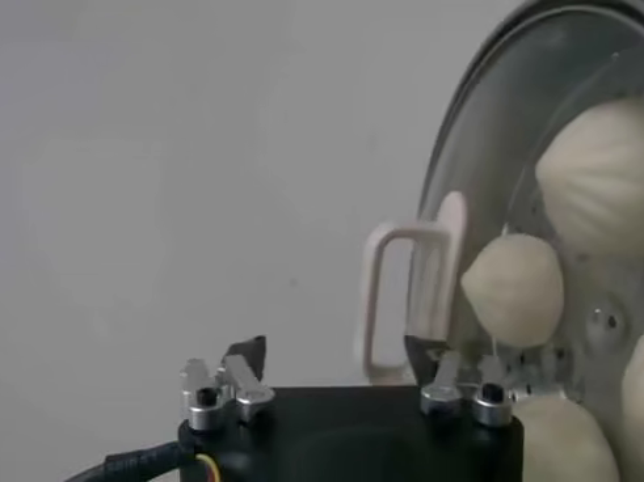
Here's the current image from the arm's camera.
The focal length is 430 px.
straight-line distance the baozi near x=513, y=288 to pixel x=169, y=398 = 18.2 in
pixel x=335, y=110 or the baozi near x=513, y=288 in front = the baozi near x=513, y=288
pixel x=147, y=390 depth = 22.0 in
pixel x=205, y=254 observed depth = 21.2 in
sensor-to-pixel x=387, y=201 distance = 21.1 in
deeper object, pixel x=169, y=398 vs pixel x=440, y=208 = pixel x=169, y=398
